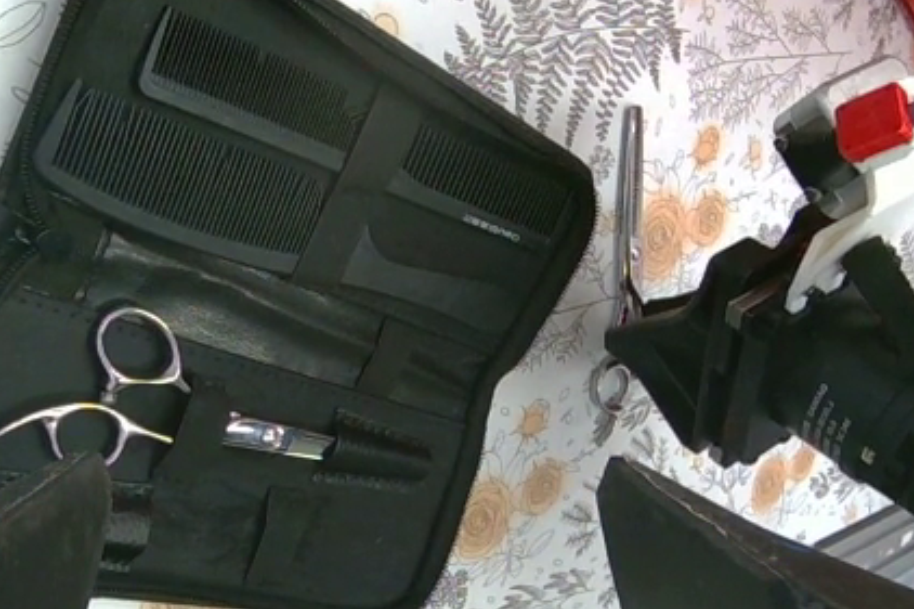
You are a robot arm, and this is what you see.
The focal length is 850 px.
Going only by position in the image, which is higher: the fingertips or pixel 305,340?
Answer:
pixel 305,340
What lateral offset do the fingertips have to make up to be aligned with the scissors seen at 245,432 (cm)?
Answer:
left by 4.1cm
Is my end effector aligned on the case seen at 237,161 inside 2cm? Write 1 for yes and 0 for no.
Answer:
0
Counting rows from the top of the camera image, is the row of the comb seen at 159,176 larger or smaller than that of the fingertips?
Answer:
smaller
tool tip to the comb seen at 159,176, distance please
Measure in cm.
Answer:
14.9cm
